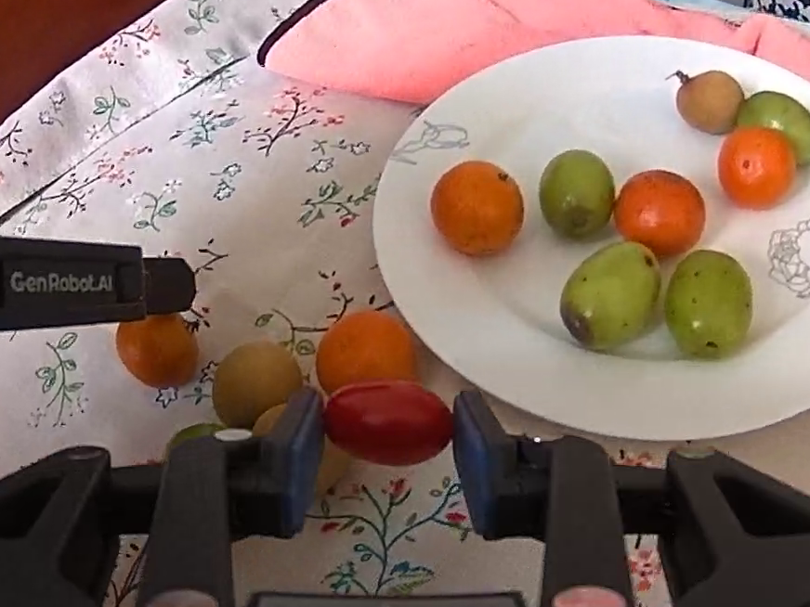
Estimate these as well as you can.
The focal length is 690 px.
If you read the image row by row starting at the bottom edge, which of the red tomato at <375, 420> or the orange at <474, 202> comes up first? The red tomato.
For someone behind the camera facing the same way, is the flowered cloth at <241, 199> on their left-hand side? Yes.
